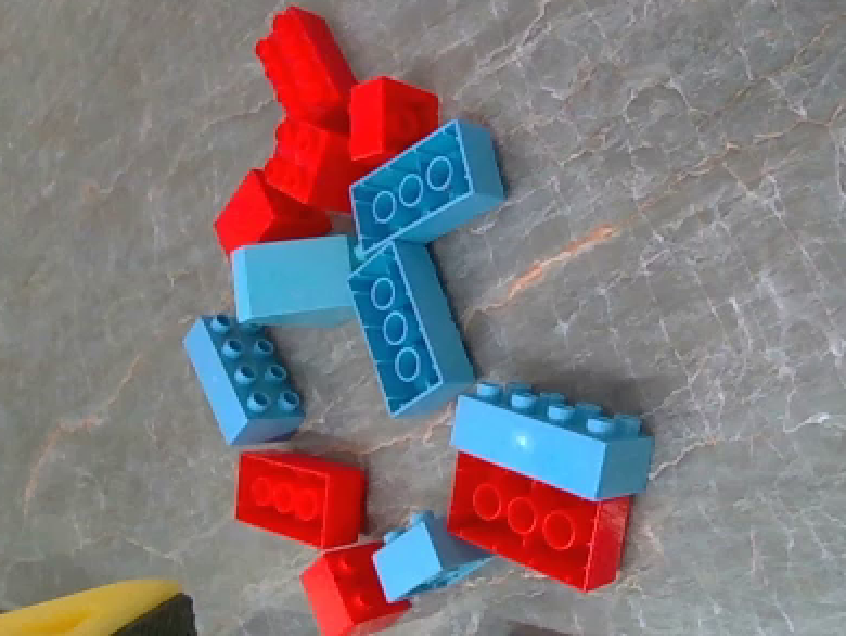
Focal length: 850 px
Query: Imagine sliding the light blue six-stud lego at (246, 383) to where the light blue four-stud brick at (289, 283) is: how far left/right, up/down and forward/back does it go, by the camera's axes?
A) 2.9 cm to the right; 4.5 cm down; 2.9 cm back B) 2.9 cm to the left; 4.5 cm down; 2.9 cm back C) 2.9 cm to the left; 4.5 cm up; 2.9 cm back D) 2.9 cm to the right; 4.5 cm up; 2.9 cm back
Result: D
Query: Considering only width, is the light blue six-stud lego at (246, 383) narrow enough to pass between fingers opened to 2.3 cm?
A) Yes B) No
Result: B
Query: Is the gripper opening of 8 cm wide enough to fit around the light blue four-stud brick at (289, 283)?
A) No B) Yes
Result: B
